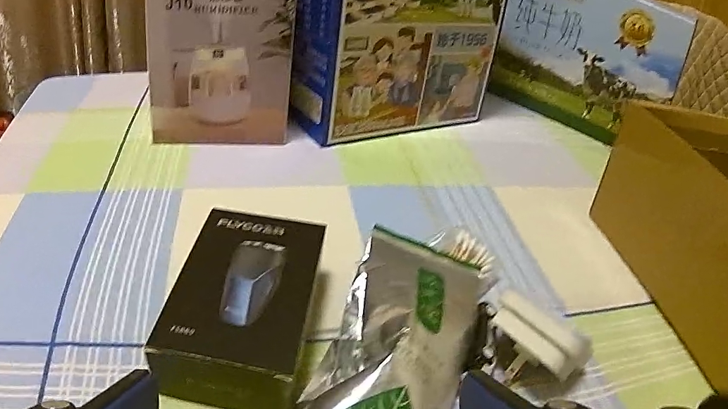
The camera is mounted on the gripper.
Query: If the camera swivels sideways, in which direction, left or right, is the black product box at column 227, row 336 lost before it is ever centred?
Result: right
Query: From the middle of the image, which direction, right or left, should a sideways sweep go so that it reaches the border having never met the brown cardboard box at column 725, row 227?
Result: left
